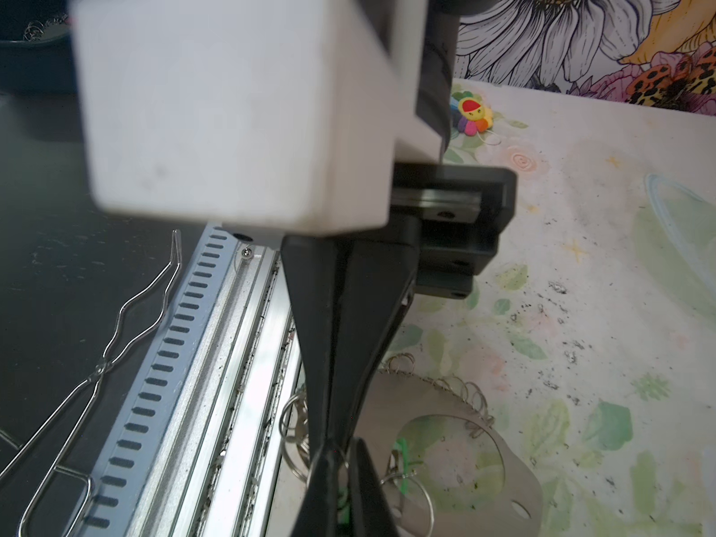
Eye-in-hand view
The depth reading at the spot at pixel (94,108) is 3.4 cm.
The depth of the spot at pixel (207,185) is 3.4 cm.
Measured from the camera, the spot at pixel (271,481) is 21.1 cm away.
